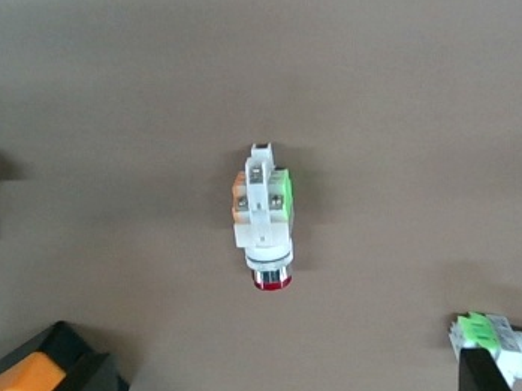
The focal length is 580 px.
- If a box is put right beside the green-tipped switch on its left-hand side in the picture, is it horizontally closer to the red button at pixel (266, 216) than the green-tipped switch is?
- Yes
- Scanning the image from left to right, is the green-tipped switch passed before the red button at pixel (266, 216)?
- No
